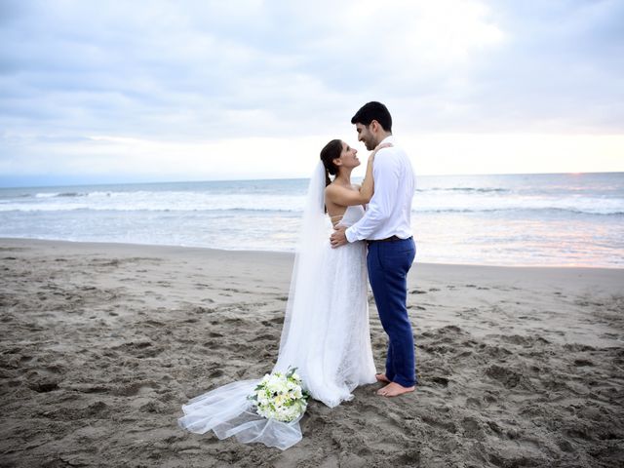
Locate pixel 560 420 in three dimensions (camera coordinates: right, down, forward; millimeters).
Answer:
(1816, 1366, 3172)

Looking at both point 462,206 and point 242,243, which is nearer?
point 242,243

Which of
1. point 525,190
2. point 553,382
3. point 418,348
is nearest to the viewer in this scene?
point 553,382

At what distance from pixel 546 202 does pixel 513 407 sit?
946 inches

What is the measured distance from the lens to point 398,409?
336 cm

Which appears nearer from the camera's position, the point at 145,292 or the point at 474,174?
the point at 145,292

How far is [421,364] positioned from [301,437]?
1713mm

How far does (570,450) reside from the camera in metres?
2.84

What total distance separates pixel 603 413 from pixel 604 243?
9981mm

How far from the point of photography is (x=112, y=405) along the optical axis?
3.42 meters

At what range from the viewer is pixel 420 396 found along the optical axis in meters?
3.60

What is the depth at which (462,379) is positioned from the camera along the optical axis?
3.91 m

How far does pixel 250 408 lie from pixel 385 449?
112 cm

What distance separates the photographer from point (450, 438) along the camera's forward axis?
295 centimetres

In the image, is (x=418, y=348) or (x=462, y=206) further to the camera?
(x=462, y=206)

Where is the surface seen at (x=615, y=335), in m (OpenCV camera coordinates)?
(3.45, 1.16, 4.93)

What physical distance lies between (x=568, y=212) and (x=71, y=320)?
20609 millimetres

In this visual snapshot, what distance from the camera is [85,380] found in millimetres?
3844

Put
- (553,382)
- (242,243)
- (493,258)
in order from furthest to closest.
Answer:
(242,243), (493,258), (553,382)

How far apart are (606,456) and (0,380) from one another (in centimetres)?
470

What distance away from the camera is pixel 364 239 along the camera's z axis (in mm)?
3594

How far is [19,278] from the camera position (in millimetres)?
7770

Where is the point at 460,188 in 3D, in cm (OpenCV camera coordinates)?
(1220, -372, 3556)
